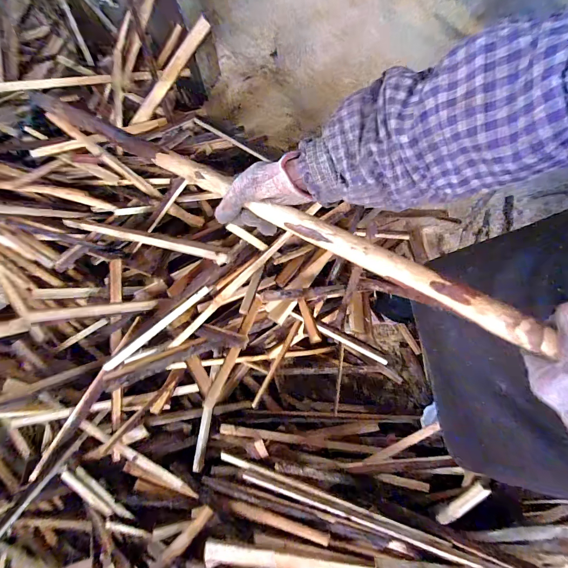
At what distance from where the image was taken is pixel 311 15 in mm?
1079

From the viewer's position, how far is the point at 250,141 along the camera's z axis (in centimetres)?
95.6

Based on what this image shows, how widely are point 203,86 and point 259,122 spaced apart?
21.9 centimetres

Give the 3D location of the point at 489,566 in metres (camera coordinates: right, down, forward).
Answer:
(0.367, 0.504, 0.538)

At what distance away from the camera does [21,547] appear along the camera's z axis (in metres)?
0.780

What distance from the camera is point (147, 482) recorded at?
731 millimetres

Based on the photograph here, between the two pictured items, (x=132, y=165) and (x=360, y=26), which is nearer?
(x=132, y=165)

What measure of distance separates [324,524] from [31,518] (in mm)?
713

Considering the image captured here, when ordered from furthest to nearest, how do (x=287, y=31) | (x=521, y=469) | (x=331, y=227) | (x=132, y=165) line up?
(x=287, y=31), (x=132, y=165), (x=521, y=469), (x=331, y=227)

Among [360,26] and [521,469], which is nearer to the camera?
[521,469]

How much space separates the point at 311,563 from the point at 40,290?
957 mm

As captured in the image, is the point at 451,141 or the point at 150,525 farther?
the point at 150,525

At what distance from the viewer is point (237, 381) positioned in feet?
2.725

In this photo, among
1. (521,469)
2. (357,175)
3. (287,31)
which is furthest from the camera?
(287,31)

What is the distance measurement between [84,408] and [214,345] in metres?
0.363

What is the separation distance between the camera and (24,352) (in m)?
0.848

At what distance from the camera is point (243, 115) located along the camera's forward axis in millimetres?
1001

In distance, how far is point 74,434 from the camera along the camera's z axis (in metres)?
0.758

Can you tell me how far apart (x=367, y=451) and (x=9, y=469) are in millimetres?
966

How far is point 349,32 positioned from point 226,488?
5.003ft

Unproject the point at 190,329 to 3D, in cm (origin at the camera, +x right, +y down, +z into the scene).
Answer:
(-21.3, 10.3, 68.7)

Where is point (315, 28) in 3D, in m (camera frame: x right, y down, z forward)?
(0.114, -0.925, 1.092)

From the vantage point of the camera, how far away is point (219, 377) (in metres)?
0.656
